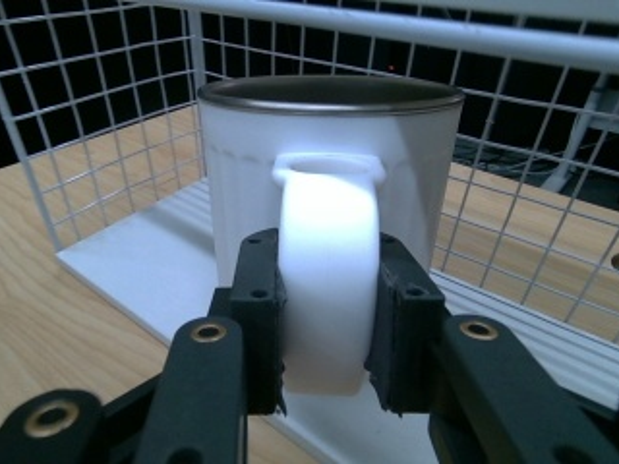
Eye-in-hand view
### In this picture, how far from the camera is the spot at (399,132)? Reply in plain English.
From the viewpoint of this photo, the spot at (399,132) is 9.2cm away.

### From the camera, how far is the spot at (351,227)? Reply in plain English.
Along the camera's viewing axis, the spot at (351,227) is 8.0cm out.

### How far from the camera would you say the spot at (33,391) is? Reply in plain English.
Looking through the camera, the spot at (33,391) is about 22.1cm away.

### how far away is the spot at (589,128) from the camera in this shot
Reply in plain English.
From the look of it, the spot at (589,128) is 171.3cm from the camera.

### distance camera the spot at (399,331)
Reply in plain English.
The z-distance from the camera to the spot at (399,331) is 7.4cm.

